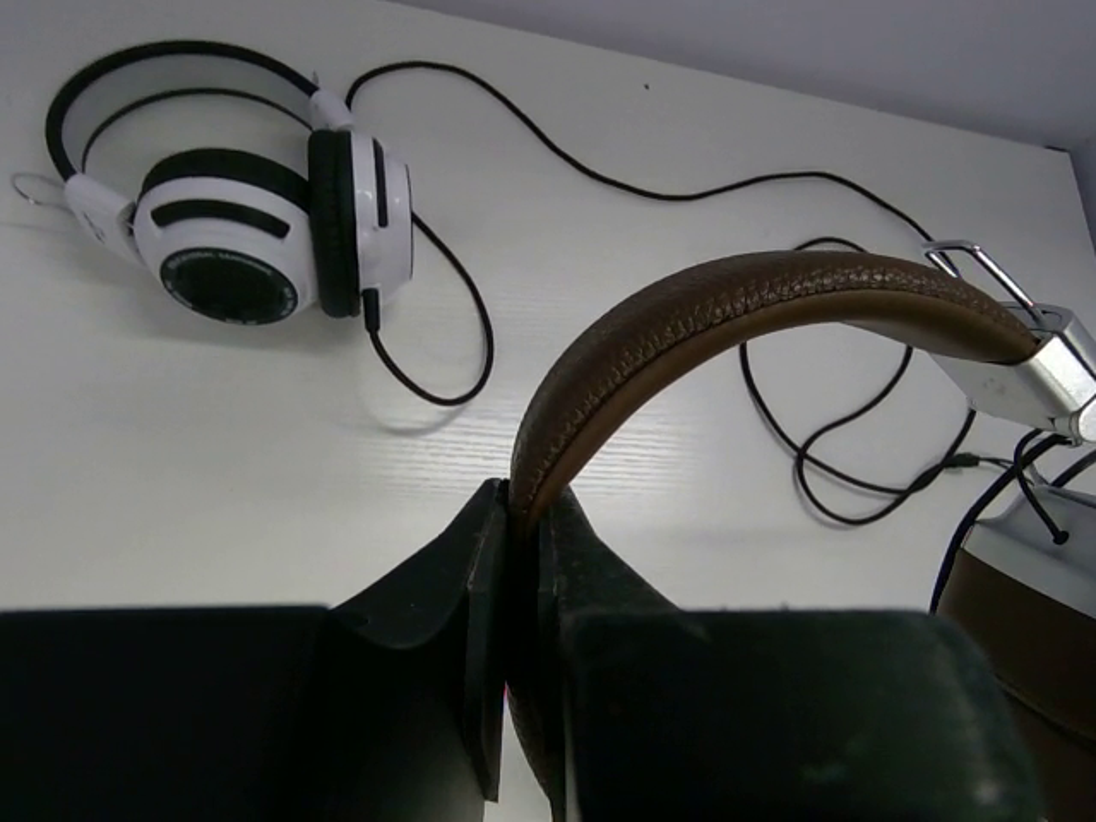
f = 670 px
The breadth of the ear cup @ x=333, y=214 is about 2.4 cm.
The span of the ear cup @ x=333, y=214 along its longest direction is 9.8 cm.
